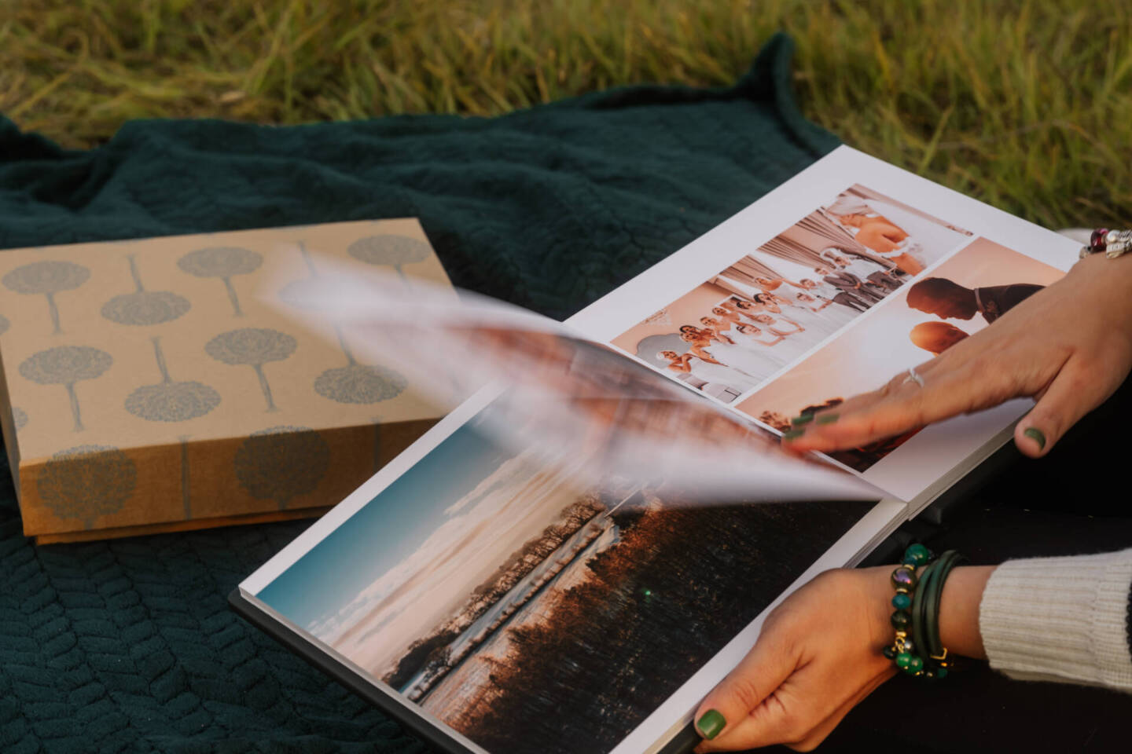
Depth-wise, of the black bangle bracelet seen at (934, 605) and the spot at (1097, 429), the nearer is the black bangle bracelet seen at (934, 605).
From where the picture was taken, the beaded bracelet seen at (902, 609) is about 90.7 cm away.
In camera coordinates, the spot at (728, 612) has a depth of 91.6 cm.
The distance between the lens and the spot at (619, 499) is 96.1 cm.
